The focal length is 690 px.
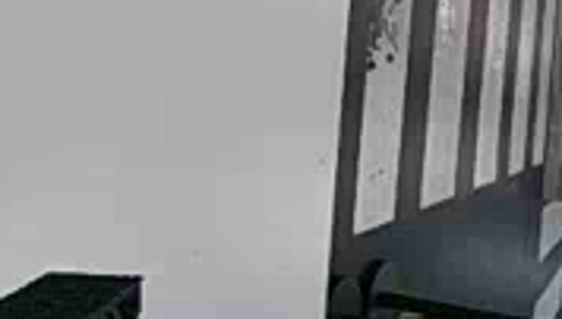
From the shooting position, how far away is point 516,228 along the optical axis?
528.7cm

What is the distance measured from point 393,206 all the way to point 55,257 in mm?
2601

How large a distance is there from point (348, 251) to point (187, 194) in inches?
84.66

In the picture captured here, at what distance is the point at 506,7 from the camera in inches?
165.95

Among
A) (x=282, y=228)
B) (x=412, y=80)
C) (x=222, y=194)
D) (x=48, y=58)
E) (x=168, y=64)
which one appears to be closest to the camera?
(x=48, y=58)

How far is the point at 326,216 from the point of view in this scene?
677 mm

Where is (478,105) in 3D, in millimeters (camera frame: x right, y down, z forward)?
(1166, -313, 3928)

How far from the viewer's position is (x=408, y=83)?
2.904 metres

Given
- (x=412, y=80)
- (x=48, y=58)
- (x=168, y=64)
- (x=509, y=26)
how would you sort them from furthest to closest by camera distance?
(x=509, y=26) > (x=412, y=80) > (x=168, y=64) > (x=48, y=58)

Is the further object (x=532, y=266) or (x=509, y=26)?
(x=532, y=266)

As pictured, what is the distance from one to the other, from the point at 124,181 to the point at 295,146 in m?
0.201

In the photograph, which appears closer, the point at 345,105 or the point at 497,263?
the point at 345,105

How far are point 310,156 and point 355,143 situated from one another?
1.894 meters

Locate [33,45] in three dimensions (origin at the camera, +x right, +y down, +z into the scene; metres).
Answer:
(-0.125, -0.059, 0.369)

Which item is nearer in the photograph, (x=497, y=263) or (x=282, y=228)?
(x=282, y=228)

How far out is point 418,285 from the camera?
10.960 feet

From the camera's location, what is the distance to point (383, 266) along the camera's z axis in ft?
9.417

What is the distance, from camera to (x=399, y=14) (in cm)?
271.1

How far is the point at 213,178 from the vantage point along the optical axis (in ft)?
1.684

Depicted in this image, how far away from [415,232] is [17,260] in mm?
2952

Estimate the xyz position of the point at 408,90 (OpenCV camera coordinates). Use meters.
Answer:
(0.555, -0.299, 2.911)

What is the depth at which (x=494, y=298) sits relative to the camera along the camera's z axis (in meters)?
4.858

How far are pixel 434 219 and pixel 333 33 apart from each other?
294.3 cm
